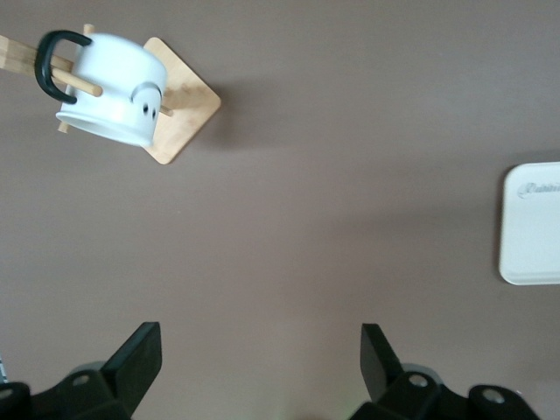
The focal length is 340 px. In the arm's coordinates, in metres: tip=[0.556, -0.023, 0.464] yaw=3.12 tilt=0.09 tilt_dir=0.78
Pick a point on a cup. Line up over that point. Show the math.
Cup: at (131, 74)
Where the gripper would land: (294, 207)
Error right in the image ≈ -0.146 m
Error up in the image ≈ 0.172 m
Image right, in the arm's axes = (cos(yaw), sin(yaw)) = (cos(3.12), sin(3.12)) = (-1.000, 0.022)
Image up, in the arm's axes = (-sin(yaw), cos(yaw)) = (-0.022, -1.000)
Move = error right × image right + error up × image up = -0.146 × (-1.000, 0.022) + 0.172 × (-0.022, -1.000) = (0.142, -0.175) m
Goal = tip + move = (0.556, -0.023) + (0.142, -0.175) = (0.698, -0.198) m
Length of the move = √(0.142² + (-0.175)²) = 0.225 m
Already lined up (within 0.02 m)? 0.225 ≥ 0.02, so no
